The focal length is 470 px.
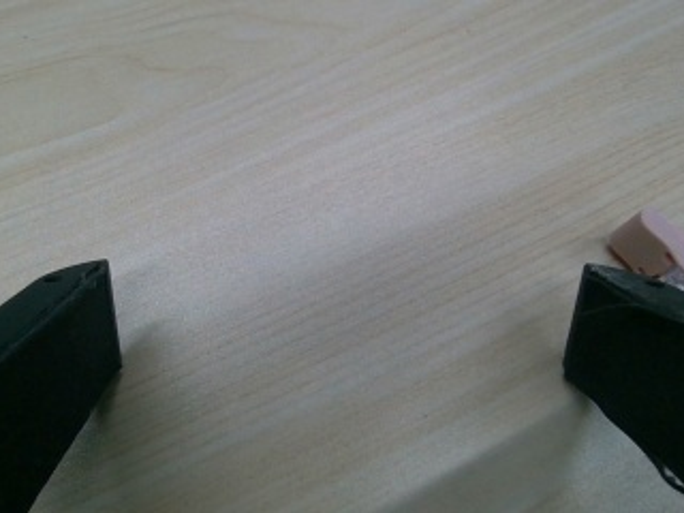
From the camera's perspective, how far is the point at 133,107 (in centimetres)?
12.4

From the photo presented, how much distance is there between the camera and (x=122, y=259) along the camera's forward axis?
0.104 meters

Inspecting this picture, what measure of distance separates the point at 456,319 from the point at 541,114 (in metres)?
0.066

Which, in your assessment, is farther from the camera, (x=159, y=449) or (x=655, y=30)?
(x=655, y=30)

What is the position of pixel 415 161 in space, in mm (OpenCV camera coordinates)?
(19, -24, 121)

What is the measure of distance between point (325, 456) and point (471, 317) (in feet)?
0.139

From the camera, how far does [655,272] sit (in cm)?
10.9

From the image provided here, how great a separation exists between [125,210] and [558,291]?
10.3 centimetres

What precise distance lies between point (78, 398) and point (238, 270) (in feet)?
0.144

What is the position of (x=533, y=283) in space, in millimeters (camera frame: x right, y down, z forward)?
(42, 6, 108)

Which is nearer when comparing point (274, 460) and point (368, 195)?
point (274, 460)

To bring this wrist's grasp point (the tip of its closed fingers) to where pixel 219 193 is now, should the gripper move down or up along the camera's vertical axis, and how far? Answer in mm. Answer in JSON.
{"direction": "up", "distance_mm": 23}

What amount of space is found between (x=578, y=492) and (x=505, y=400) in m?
0.020

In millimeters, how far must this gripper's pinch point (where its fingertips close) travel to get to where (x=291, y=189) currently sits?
27

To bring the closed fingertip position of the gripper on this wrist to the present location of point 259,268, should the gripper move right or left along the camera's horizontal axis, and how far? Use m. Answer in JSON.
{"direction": "left", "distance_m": 0.018}

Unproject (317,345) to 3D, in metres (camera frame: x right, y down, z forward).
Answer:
(-0.005, 0.019, 0.098)

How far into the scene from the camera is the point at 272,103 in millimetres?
127

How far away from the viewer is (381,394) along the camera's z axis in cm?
9.5

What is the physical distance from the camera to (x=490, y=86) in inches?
5.28

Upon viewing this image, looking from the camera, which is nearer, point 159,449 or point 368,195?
point 159,449

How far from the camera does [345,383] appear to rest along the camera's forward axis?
0.095 meters

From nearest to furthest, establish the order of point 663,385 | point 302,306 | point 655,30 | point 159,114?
point 663,385
point 302,306
point 159,114
point 655,30

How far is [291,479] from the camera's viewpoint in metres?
0.087

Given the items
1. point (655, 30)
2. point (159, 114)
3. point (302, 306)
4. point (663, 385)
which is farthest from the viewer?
point (655, 30)

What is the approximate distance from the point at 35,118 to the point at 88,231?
0.042 metres

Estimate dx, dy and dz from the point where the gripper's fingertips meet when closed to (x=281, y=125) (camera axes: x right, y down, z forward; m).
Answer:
(-0.016, -0.043, 0.010)

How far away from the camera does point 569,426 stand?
9.5 centimetres
